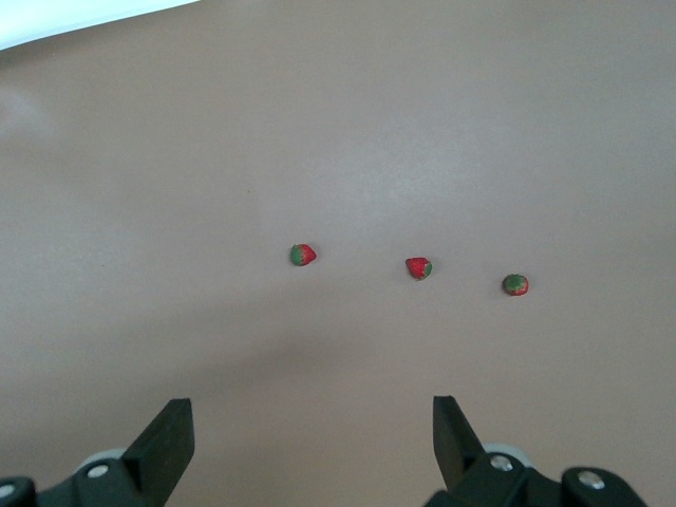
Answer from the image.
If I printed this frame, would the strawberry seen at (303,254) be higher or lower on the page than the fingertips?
Higher
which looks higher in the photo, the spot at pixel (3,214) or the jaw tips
The spot at pixel (3,214)
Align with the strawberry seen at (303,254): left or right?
Left
